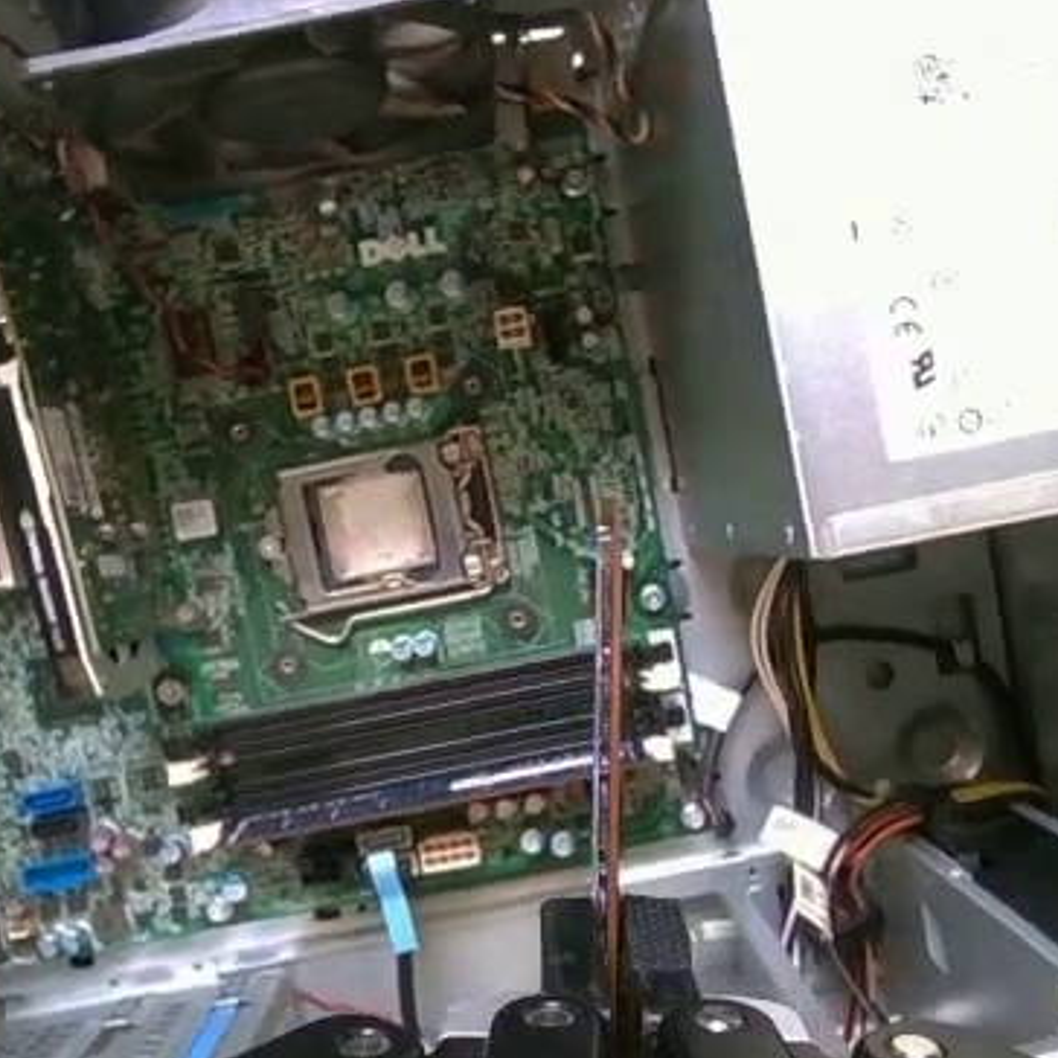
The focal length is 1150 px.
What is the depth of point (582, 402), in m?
0.364
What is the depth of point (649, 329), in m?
0.370
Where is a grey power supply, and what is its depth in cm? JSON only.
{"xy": [943, 242], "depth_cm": 22.1}
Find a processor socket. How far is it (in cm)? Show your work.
Position in the image: (376, 524)
Edge pixels: (289, 559), (495, 508)
Span in pixels = sqrt((495 - 289)**2 + (559 - 508)**2) = 212 px
Real span ~ 6.7 cm
Distance from the camera = focal length * real span / span in pixels = 1150 * 6.7 / 212 = 36.3 cm
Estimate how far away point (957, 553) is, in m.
0.380
